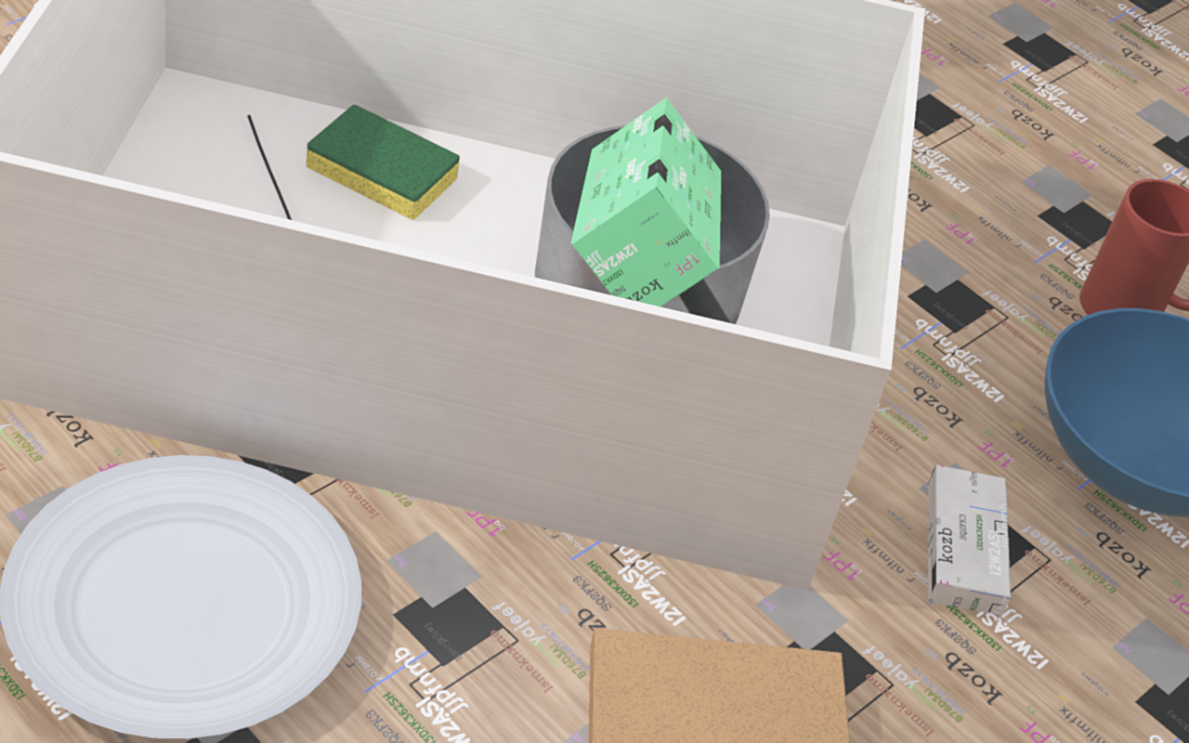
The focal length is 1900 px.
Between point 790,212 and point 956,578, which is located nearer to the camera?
point 956,578

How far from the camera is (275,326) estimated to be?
48.26 inches

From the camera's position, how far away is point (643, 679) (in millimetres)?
1215

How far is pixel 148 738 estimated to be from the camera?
3.786ft

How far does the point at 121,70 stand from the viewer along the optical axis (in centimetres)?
147.8

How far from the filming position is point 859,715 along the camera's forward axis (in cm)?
124.6

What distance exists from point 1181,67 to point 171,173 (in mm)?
971

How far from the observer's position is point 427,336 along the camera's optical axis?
120.8cm

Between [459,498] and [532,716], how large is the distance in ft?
0.577

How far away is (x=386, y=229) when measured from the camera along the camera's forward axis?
4.923 ft

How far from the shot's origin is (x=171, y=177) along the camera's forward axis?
150.5 centimetres

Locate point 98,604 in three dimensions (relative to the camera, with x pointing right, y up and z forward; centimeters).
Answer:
(-31.6, -14.8, 121.2)

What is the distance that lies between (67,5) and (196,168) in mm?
223

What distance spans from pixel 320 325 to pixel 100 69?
0.347 metres

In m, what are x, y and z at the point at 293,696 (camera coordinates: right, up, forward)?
(-0.185, -0.199, 1.168)

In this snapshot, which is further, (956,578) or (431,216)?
(431,216)
